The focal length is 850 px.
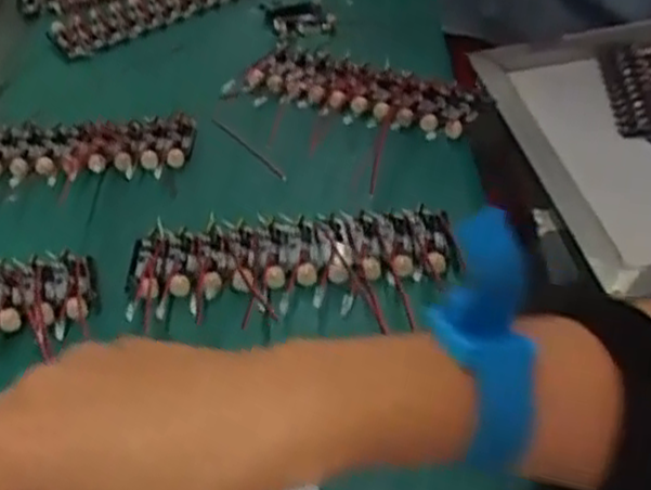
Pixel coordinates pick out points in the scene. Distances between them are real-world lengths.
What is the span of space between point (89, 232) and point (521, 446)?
28.4cm

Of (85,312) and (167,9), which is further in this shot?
(167,9)

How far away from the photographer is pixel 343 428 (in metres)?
0.234

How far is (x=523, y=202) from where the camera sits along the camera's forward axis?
83.4 centimetres

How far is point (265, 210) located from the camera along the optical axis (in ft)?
1.496

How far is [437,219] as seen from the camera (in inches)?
17.35

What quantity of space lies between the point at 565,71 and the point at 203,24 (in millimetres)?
529

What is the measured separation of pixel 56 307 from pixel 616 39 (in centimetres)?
85.5

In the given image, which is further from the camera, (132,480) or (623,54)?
(623,54)

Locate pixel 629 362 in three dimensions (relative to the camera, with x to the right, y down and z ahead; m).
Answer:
(0.092, 0.036, 0.259)

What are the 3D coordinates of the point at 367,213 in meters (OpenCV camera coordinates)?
(0.022, -0.017, 0.448)

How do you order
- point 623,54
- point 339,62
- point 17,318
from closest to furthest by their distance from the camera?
point 17,318, point 339,62, point 623,54

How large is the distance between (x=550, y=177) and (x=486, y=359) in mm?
630

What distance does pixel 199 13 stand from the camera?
0.648m

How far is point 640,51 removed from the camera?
3.332ft

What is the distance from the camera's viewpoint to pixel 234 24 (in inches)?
24.41

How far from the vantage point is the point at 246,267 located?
42.9cm

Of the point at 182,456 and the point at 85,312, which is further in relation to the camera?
the point at 85,312

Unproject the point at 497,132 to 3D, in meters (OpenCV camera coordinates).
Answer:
(0.181, -0.118, 0.893)

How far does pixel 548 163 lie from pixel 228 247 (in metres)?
0.504

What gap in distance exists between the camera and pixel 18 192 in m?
0.485

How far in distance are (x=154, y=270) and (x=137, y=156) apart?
10.1 centimetres

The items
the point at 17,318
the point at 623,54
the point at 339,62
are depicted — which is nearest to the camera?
the point at 17,318
